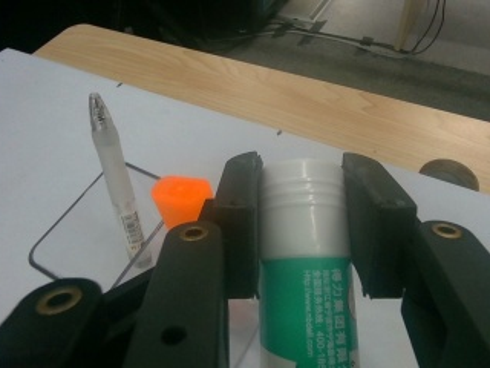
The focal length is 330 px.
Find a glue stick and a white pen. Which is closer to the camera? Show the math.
Glue stick: pixel (307, 318), depth ≈ 8.3 cm
White pen: pixel (104, 131), depth ≈ 15.3 cm
Depths: 8.3 < 15.3
Closer: glue stick
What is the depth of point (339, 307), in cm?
8.5
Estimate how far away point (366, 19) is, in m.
1.618
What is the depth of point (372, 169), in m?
0.096
